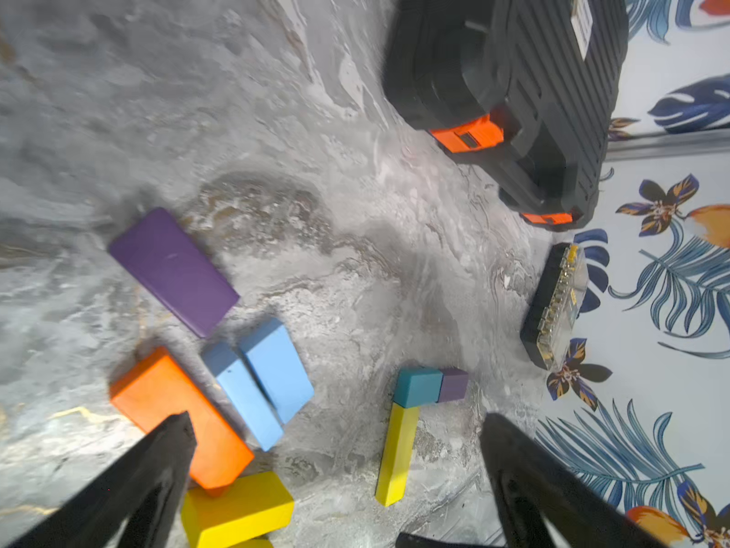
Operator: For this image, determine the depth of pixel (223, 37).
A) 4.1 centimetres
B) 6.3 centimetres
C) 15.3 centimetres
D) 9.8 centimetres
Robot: C)
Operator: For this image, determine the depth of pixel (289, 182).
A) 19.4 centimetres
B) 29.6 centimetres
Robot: A)
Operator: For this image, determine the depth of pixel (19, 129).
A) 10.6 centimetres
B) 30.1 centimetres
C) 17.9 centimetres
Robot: A)
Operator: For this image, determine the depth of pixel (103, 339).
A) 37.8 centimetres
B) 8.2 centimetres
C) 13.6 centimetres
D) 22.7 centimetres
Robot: C)
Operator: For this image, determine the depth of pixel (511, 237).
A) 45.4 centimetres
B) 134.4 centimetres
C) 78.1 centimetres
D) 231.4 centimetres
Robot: A)
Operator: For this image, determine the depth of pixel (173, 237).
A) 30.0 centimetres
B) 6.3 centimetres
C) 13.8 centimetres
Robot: C)
